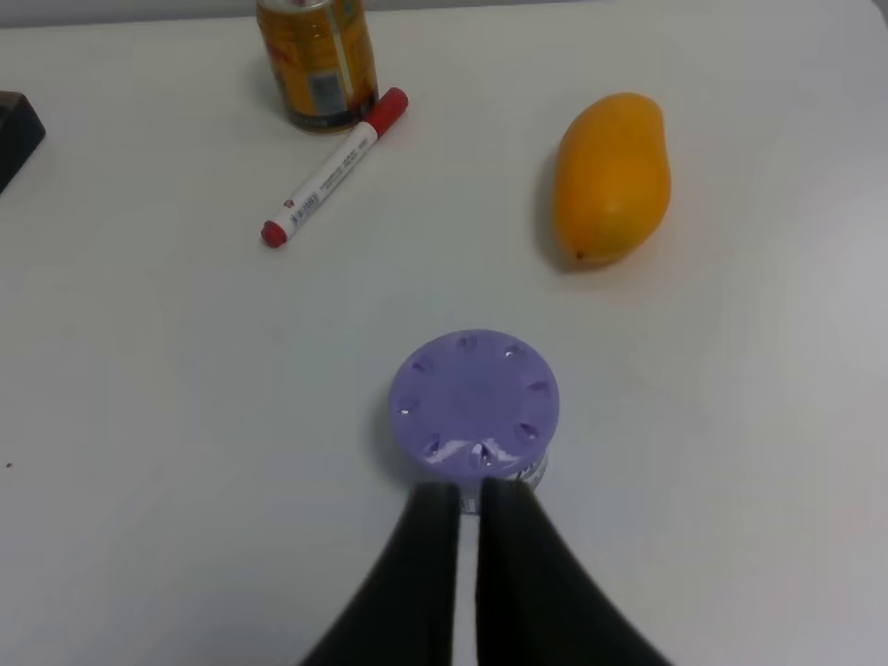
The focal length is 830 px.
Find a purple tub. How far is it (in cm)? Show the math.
Location: (473, 403)
Edge pixels: (402, 451), (555, 380)
Apparent size = √((555 − 402)² + (451 − 380)²) = 169 px
Real size ≈ 7.3 cm
Distance from the camera = focal length × real size / apparent size = 830 × 7.3 / 169 = 35.9 cm
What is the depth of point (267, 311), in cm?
46.3
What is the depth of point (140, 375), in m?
0.445
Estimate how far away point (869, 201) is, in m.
0.473
